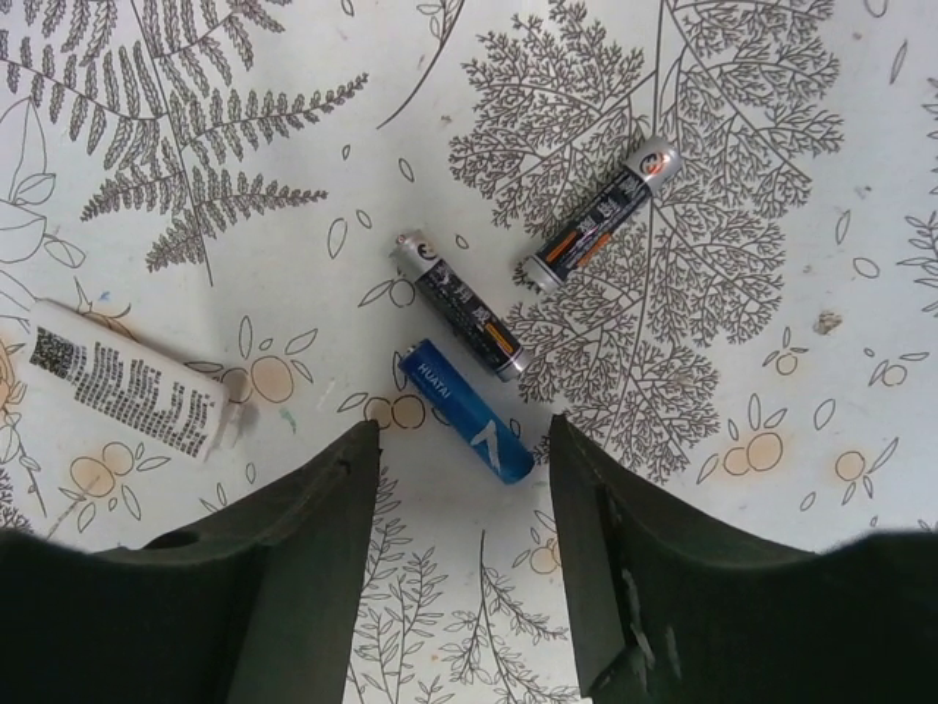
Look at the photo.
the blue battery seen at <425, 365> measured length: 45mm
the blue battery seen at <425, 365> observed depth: 143mm
